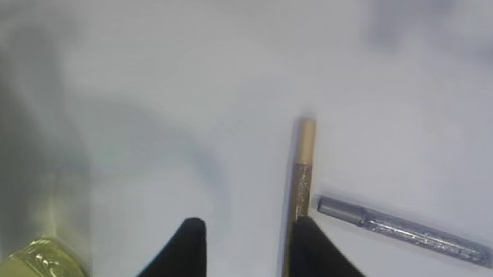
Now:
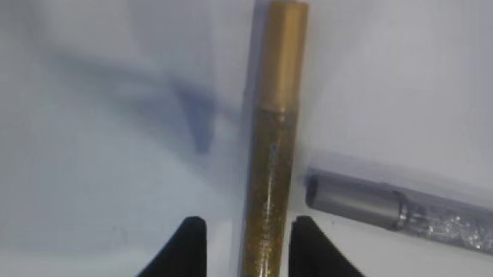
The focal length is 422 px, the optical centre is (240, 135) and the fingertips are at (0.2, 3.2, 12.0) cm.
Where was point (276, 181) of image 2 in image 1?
[302, 196]
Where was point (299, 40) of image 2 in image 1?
[312, 134]
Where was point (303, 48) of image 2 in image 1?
[314, 138]
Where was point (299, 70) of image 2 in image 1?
[312, 146]
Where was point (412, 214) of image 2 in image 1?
[368, 218]
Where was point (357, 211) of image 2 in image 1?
[340, 215]
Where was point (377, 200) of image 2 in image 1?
[350, 211]
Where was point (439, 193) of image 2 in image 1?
[385, 212]
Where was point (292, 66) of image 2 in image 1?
[309, 145]
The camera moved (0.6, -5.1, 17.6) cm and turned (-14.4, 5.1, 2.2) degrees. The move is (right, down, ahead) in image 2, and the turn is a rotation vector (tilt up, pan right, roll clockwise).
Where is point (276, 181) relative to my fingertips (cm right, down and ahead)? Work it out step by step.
In image 1: (302, 196)
Lens distortion: small
Corrected for the turn = (302, 196) rotated by (14.4, -5.1, -2.2) degrees = (264, 88)
Shift in y = 88 - 181 = -93 px
Pixels from centre = 88 - 135 = -47 px
Depth = (focal length · move down - pixels from centre · move ahead) / shift = (422 · (-5.1) - (-47) · 17.6) / (-93) = (-2152.2 - (-827.2)) / (-93) = -1325 / (-93) = 14.2 cm
Right of the camera = (x - centre x) · depth / focal length = (276 - 240) · 14.2 / 422 = 1.2 cm
Down from the camera = (y - centre y) · depth / focal length = (181 - 135) · 14.2 / 422 = 1.5 cm
Offset = (right, down, depth) - fingertips = (1.2, 1.5, 14.2) - (0.2, 3.2, 12.0) = (1.0, -1.7, 2.2) cm
If I closed now, would that point be between the fingertips? no
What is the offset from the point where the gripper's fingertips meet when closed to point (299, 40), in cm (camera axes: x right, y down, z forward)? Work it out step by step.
In image 1: (312, 134)
Lens distortion: small
Corrected for the turn = (312, 134) rotated by (14.4, -5.1, -2.2) degrees = (273, 24)
Shift in x = 273 - 299 = -26 px
Pixels from centre = 273 - 240 = 33 px
Depth = (focal length · move right - pixels from centre · move ahead) / shift = (422 · 0.6 - 33 · 17.6) / (-26) = (253.2 - 580.8) / (-26) = -327.6 / (-26) = 12.6 cm
Right of the camera = (x - centre x) · depth / focal length = (299 - 240) · 12.6 / 422 = 1.8 cm
Down from the camera = (y - centre y) · depth / focal length = (40 - 135) · 12.6 / 422 = -2.8 cm
Offset = (right, down, depth) - fingertips = (1.8, -2.8, 12.6) - (0.2, 3.2, 12.0) = (1.6, -6.0, 0.6) cm
If I closed now, would that point be between the fingertips? no
